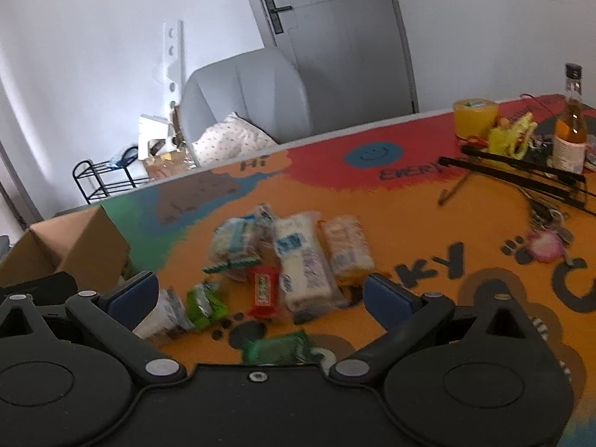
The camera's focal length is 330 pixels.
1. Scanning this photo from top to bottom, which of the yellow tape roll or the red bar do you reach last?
The red bar
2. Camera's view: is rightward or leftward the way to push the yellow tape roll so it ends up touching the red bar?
Leftward
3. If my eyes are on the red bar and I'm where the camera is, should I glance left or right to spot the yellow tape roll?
Right
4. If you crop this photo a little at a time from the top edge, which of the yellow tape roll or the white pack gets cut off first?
The yellow tape roll
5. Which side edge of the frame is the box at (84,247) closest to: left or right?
Left
